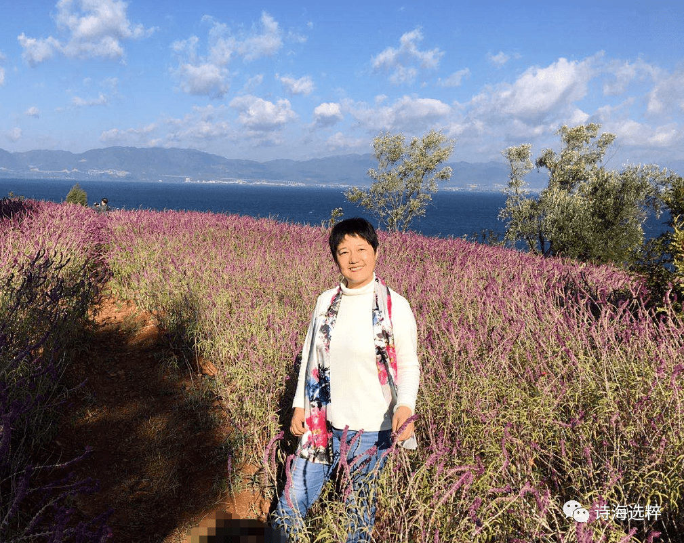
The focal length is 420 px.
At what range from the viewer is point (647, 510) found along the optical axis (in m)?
1.94

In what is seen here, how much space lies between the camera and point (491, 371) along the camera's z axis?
130 inches

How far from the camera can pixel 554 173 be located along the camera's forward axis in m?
26.5

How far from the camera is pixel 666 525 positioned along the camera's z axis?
1.98 m

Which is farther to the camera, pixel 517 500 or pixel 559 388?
pixel 559 388

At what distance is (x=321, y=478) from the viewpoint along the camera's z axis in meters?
2.35

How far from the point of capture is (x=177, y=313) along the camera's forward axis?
205 inches

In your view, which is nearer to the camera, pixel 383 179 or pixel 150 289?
pixel 150 289

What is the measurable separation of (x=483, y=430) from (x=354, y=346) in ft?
3.77

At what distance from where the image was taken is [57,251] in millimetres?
5660

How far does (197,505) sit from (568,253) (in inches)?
649

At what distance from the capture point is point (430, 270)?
21.0 ft

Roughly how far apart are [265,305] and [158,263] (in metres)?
2.78

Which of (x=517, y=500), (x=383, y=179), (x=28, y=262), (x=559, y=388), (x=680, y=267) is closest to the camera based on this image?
(x=517, y=500)

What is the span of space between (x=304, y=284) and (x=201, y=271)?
1741 mm

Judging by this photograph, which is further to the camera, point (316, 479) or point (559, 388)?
point (559, 388)

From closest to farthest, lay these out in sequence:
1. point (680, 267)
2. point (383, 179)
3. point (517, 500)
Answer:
1. point (517, 500)
2. point (680, 267)
3. point (383, 179)

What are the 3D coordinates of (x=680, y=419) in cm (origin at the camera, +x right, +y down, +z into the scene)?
(183, 80, 229)

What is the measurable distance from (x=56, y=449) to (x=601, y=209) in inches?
698

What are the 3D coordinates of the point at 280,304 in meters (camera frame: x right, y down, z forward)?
(-0.74, 0.40, 5.16)

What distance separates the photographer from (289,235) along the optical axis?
9.41 meters

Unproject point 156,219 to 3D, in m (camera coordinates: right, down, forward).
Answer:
(-4.36, -1.23, 9.94)

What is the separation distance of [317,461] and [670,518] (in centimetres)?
172
